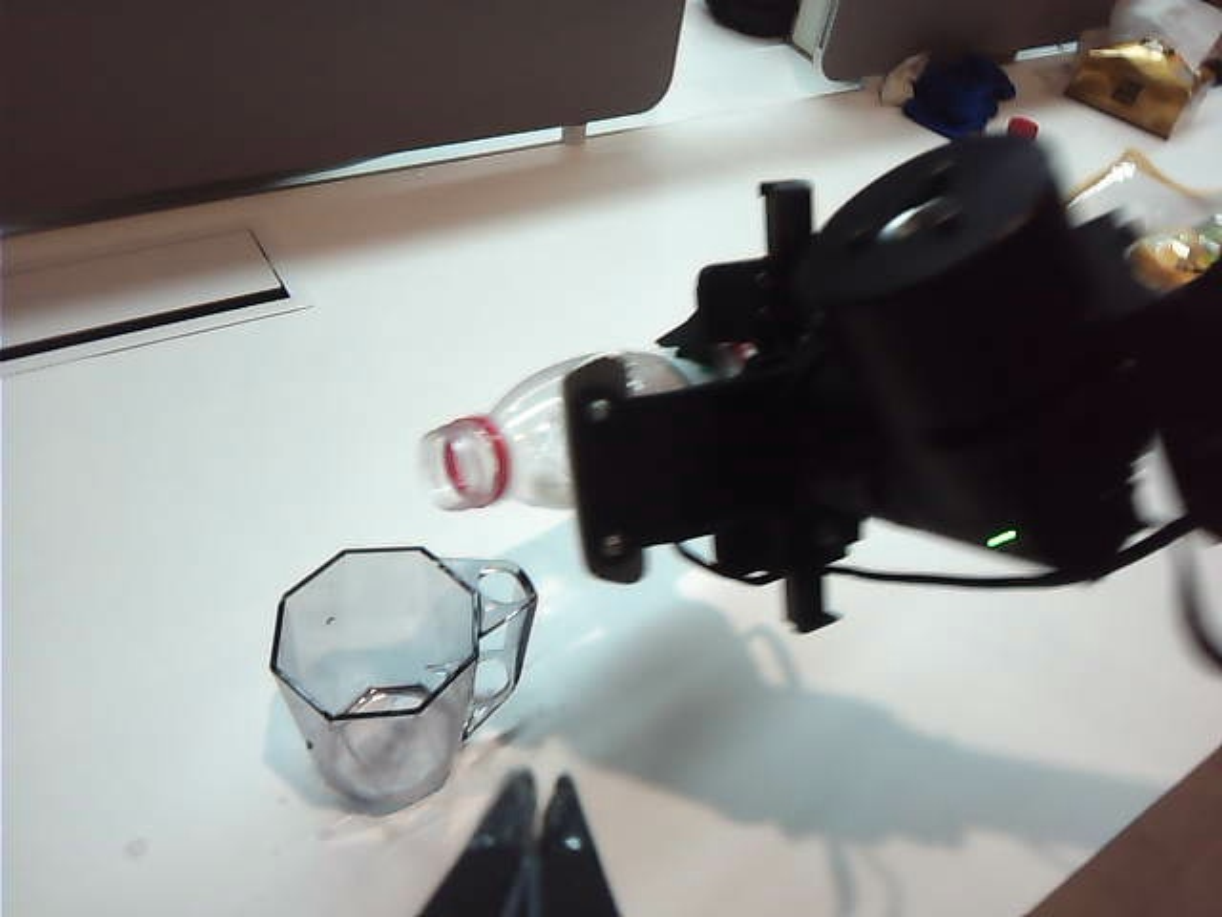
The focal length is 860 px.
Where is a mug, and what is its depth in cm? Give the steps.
Pixel: (401, 640)
Edge pixels: (373, 805), (417, 547)
Size in the image = sqrt((417 - 373)^2 + (805 - 547)^2) = 262 px
Real size ≈ 11.9 cm
Distance = focal length * real size / size in the image = 860 * 11.9 / 262 = 39.1 cm
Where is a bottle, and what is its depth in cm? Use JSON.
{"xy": [503, 453], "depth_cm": 30.0}
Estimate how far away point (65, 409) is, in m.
0.53
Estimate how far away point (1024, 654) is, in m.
0.50
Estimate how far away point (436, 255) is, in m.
0.69
